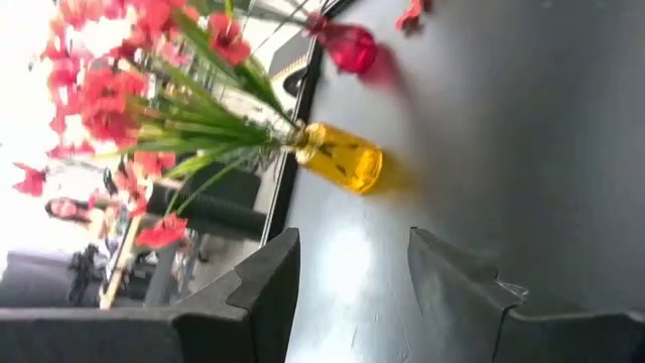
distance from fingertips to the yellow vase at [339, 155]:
25.8 centimeters
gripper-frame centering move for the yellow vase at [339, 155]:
0.4 centimeters to the right, then 3.8 centimeters down
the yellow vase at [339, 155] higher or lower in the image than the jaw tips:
higher
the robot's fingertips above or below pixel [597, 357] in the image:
above
